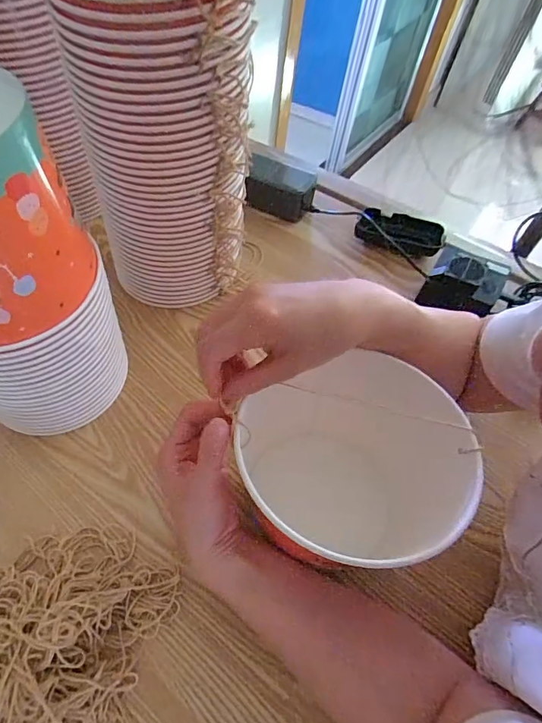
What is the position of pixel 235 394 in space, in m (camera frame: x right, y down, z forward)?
(-0.030, 0.026, 0.303)

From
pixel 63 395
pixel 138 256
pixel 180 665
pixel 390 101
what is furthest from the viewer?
pixel 390 101

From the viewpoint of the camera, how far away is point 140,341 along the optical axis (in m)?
0.50

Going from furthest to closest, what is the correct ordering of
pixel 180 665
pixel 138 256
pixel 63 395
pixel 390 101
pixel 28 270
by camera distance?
pixel 390 101 > pixel 138 256 > pixel 63 395 > pixel 180 665 > pixel 28 270

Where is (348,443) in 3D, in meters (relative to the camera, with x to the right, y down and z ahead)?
(0.070, 0.087, 0.445)

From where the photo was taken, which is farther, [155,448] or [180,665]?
[155,448]

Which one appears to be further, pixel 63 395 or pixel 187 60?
pixel 63 395

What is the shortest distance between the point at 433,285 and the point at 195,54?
0.35 metres

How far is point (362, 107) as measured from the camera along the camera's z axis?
2.14 meters

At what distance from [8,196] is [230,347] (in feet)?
0.54

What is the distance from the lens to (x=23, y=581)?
30.0cm

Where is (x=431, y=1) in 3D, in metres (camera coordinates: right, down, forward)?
(0.598, -1.433, 1.988)

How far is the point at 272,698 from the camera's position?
0.32 metres

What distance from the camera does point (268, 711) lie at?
12.24 inches

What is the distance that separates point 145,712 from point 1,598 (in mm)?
140

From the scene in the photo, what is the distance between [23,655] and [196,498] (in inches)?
6.25

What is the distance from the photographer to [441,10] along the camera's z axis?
6.817ft

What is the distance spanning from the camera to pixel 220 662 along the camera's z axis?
0.32m

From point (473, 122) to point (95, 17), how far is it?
2676 mm

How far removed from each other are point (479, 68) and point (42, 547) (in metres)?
2.81

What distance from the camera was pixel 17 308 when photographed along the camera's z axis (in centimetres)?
28.2

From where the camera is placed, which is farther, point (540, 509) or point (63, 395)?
point (63, 395)

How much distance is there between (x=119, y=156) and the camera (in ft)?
1.40
